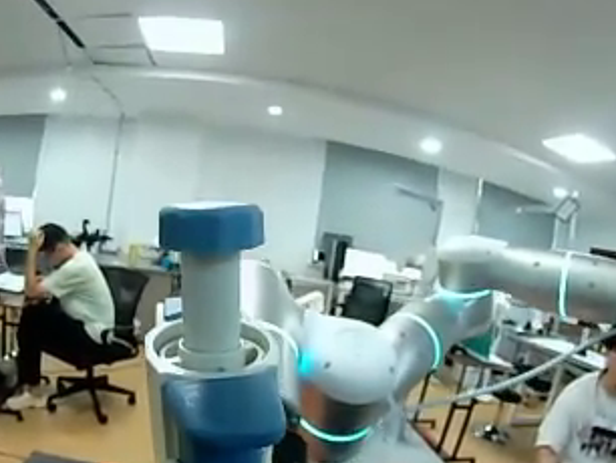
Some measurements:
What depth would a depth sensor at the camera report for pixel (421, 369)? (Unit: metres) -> 0.58
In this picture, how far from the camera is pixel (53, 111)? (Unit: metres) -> 4.68
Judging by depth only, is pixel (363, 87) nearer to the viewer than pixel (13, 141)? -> yes
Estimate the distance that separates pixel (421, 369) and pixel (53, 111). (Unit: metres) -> 5.60
